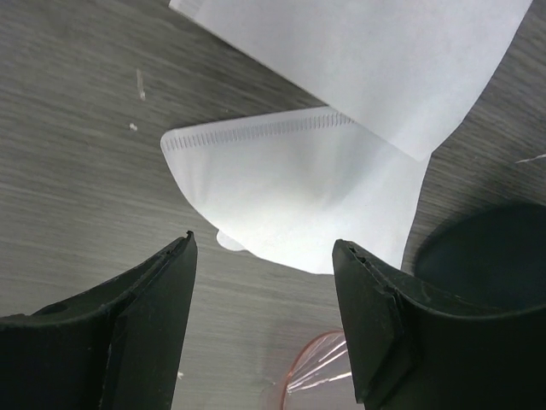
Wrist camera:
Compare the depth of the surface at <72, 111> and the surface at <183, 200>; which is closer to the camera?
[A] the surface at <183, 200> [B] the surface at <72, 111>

B

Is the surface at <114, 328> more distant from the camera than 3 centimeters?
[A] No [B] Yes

B

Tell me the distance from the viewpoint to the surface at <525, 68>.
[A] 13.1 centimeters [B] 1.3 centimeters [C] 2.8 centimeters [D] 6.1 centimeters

A

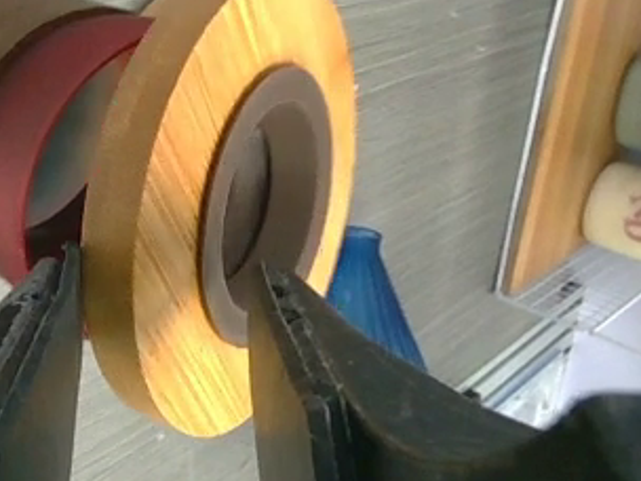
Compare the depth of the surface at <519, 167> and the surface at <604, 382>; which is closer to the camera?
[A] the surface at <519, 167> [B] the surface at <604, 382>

A

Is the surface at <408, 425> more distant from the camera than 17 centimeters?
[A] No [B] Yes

A

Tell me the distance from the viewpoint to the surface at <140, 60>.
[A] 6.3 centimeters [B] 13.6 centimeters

B

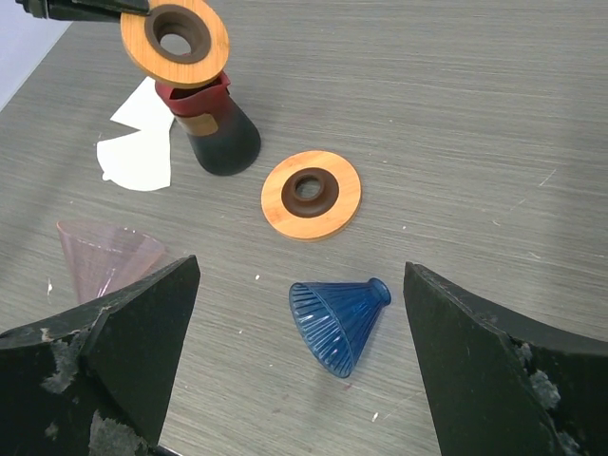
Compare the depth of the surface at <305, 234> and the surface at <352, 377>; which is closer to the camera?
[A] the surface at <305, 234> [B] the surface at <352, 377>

B

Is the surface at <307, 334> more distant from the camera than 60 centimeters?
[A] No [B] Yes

A

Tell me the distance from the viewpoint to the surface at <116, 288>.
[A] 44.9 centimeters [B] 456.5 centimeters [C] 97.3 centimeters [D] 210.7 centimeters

A

